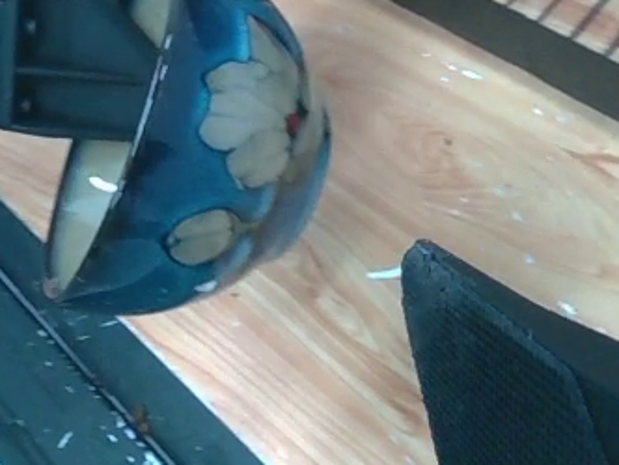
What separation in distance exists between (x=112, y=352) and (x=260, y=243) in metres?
0.21

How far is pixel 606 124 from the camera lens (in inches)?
15.33

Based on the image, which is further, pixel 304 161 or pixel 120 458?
pixel 120 458

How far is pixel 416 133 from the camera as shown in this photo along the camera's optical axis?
413 mm

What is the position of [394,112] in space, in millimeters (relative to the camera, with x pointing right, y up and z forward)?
(43, 62, 420)

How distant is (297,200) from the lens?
0.24m

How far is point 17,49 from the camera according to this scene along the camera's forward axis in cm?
27.1

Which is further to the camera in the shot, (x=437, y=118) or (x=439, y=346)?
(x=437, y=118)

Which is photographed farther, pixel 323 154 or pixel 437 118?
pixel 437 118

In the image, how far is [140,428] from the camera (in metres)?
0.40

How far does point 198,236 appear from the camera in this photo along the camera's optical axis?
0.21 meters

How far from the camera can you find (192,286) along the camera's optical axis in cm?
22.7

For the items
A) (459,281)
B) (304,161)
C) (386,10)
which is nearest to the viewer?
(459,281)

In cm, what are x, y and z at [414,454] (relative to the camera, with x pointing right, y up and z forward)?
(4.3, -9.3, 36.2)

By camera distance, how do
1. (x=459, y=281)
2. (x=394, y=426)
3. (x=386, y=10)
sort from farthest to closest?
(x=386, y=10)
(x=394, y=426)
(x=459, y=281)

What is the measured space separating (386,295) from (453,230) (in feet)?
0.14

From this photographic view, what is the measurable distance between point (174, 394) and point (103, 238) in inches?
8.46

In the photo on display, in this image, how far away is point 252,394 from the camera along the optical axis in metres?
0.39

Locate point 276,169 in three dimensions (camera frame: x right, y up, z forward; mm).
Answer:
(-10, 18, 224)

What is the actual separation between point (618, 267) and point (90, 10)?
246 mm

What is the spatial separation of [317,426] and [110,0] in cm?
21.0

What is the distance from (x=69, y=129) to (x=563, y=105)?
0.777ft

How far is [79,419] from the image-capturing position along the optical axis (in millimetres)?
408
